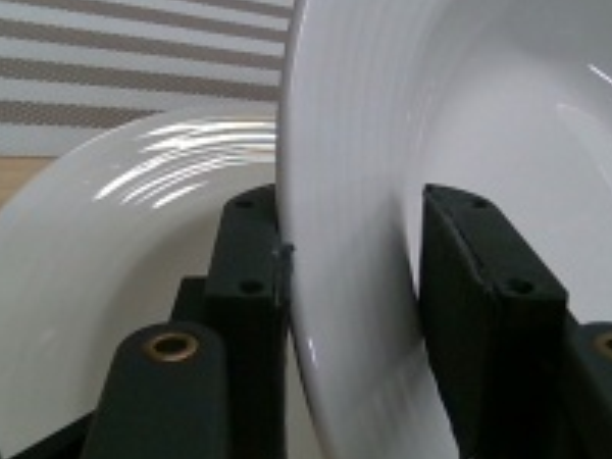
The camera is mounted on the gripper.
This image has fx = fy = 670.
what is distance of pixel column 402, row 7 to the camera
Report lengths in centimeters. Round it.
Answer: 11 cm
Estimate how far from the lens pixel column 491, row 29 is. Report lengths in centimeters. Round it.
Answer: 16 cm
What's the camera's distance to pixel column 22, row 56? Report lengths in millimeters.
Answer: 235 mm
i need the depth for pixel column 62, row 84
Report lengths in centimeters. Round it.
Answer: 24 cm
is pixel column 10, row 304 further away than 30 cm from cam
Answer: no
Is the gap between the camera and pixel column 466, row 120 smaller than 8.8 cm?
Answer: no
